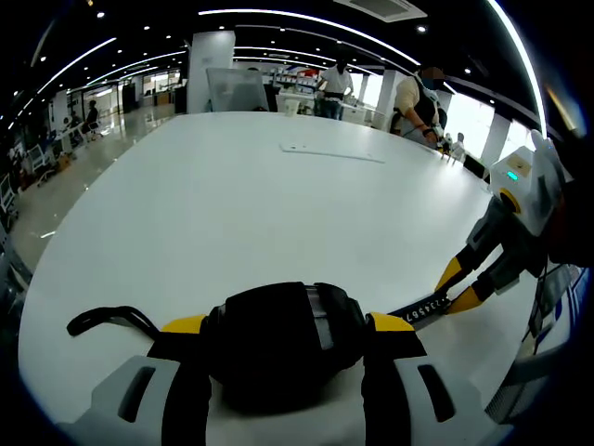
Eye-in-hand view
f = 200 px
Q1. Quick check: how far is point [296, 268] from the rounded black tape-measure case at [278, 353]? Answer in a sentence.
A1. They're about 5.3 inches apart.

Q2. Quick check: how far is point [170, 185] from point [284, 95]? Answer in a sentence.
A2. They're about 121.3 inches apart.

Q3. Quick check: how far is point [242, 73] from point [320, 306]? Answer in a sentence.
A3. They're about 50.9 inches apart.

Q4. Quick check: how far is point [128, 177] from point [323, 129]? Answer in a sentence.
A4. They're about 26.8 inches apart.

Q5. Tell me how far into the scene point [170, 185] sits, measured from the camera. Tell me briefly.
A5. 11.0 inches.

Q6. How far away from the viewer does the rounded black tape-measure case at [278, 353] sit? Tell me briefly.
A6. Roughly 2.5 inches from the viewpoint.

